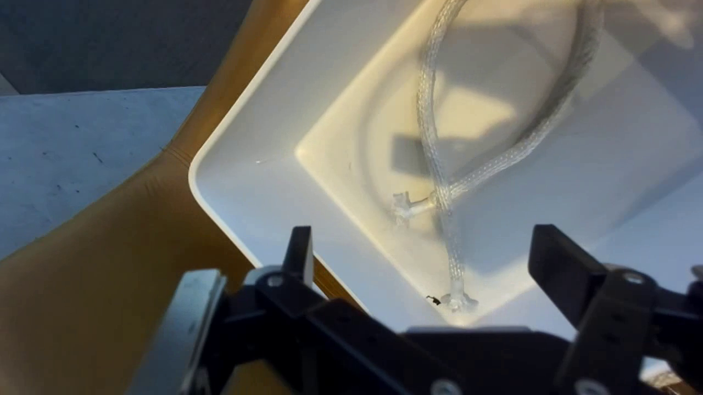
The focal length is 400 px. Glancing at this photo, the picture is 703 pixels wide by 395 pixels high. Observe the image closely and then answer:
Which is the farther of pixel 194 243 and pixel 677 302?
pixel 194 243

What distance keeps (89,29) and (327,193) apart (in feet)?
3.792

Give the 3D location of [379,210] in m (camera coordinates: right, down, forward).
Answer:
(0.030, 0.014, 0.420)

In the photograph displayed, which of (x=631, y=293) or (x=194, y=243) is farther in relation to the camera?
(x=194, y=243)

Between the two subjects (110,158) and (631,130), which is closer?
(631,130)

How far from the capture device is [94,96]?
711 millimetres

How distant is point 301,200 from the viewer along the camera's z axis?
405 millimetres

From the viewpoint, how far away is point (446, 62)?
1.198ft

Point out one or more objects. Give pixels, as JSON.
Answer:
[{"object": "translucent braided cord", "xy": [428, 121]}]

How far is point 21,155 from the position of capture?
535 millimetres

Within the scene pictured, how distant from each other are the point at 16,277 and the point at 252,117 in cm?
20.4

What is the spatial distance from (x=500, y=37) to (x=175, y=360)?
1.170 feet

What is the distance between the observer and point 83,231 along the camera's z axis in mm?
340

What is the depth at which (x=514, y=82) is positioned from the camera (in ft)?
1.164

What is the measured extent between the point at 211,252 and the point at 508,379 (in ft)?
1.198

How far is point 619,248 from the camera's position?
1.214 ft

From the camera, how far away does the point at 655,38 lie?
12.52 inches

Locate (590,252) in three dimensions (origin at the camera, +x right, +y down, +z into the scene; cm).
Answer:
(22.4, 5.1, 37.6)
